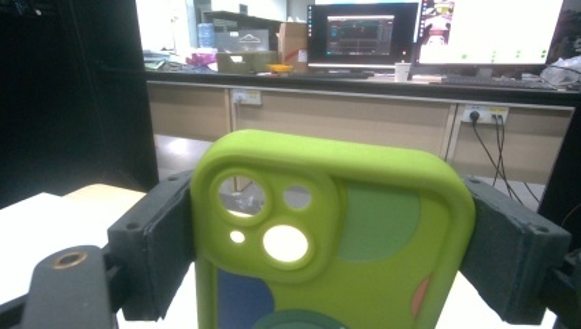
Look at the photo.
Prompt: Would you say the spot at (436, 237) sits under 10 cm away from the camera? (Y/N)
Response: Y

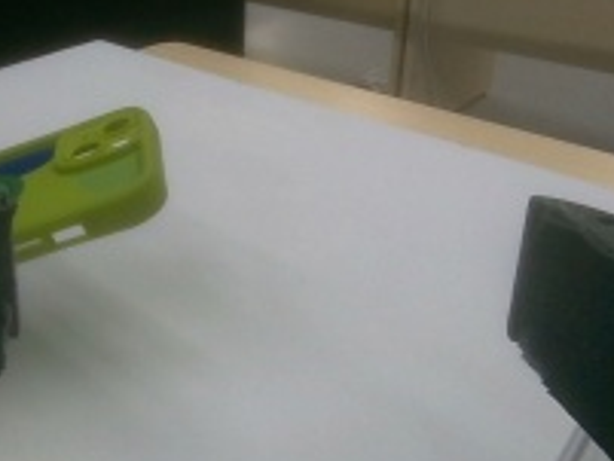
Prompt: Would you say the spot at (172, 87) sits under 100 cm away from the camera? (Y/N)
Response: Y

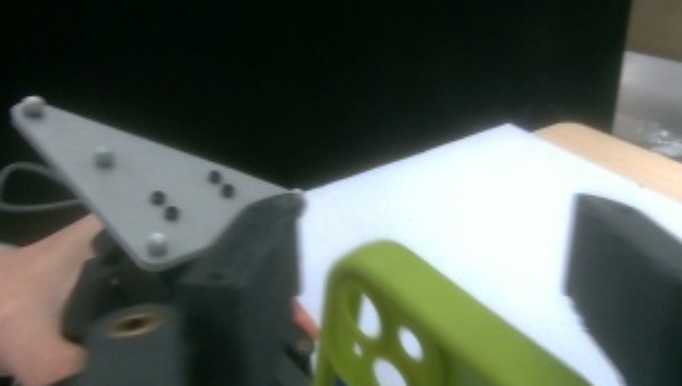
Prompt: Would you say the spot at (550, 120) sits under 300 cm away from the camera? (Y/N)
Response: Y

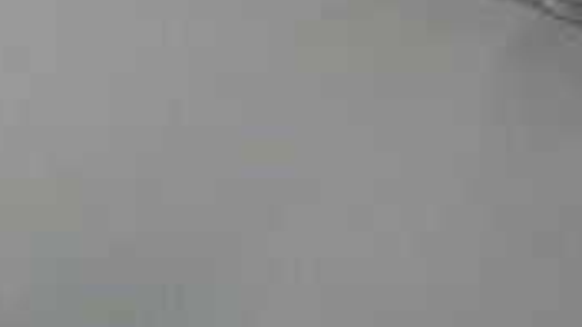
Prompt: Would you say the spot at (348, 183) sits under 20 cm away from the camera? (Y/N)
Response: N

